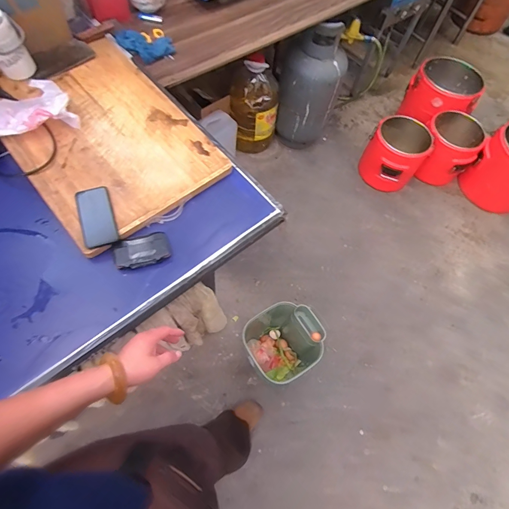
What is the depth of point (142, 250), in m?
0.791
